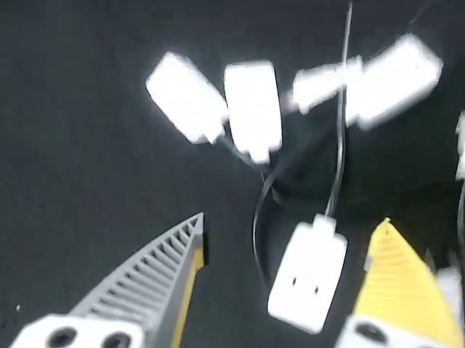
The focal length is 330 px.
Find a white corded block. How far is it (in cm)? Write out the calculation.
Position in the image: (310, 267)
Opposite edges: (281, 262), (338, 281)
Apparent size = sqrt((338 - 281)^2 + (281 - 262)^2) = 60 px
True size ≈ 3.0 cm
Depth = focal length * true size / apparent size = 330 * 3.0 / 60 = 16.5 cm
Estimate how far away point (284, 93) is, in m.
0.21
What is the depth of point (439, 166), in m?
0.19
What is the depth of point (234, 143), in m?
0.20
